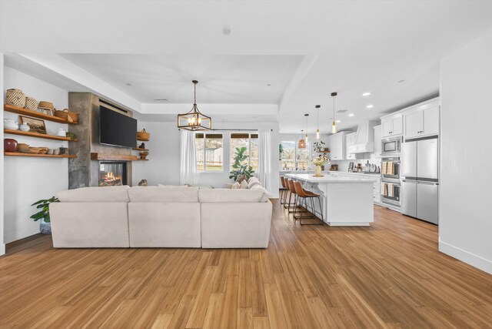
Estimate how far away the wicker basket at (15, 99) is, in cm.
295.1
